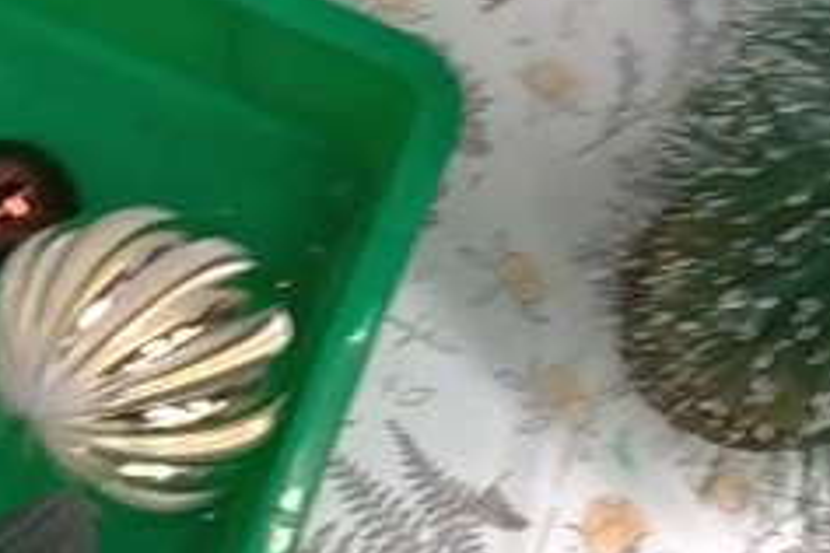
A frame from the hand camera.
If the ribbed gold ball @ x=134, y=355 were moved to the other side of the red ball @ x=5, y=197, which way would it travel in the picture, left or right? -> left
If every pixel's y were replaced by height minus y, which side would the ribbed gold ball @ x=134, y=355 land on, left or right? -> left
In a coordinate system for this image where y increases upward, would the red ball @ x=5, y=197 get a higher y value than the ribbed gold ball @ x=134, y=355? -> yes
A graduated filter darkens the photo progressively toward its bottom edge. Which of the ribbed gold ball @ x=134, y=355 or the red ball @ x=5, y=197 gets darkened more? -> the ribbed gold ball
